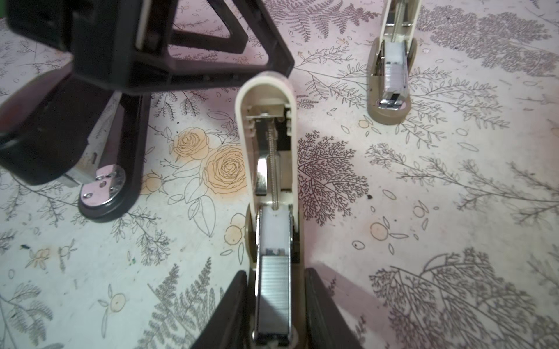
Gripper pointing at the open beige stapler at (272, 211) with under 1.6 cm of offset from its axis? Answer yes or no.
No

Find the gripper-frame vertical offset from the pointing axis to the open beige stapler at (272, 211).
Up 3.0 cm

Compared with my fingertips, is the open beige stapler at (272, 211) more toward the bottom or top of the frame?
Top

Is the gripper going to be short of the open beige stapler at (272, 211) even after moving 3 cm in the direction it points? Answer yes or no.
No

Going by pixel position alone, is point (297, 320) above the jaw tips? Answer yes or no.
No

